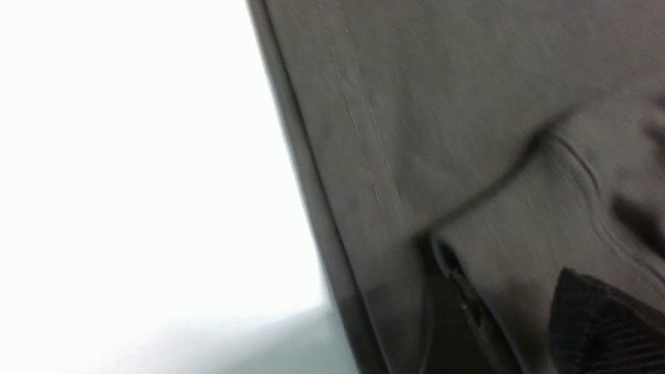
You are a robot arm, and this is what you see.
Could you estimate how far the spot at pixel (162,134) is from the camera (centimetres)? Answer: ~13.7 centimeters.
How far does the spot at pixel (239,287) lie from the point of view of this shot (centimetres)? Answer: ~13.8 centimeters.
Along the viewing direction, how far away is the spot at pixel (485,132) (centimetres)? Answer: ~14.7 centimeters.
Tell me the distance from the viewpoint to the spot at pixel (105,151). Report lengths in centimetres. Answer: ~13.5 centimeters.
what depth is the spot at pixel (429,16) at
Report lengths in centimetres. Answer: ~14.6 centimeters.
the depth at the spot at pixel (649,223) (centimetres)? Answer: ~14.9 centimeters.
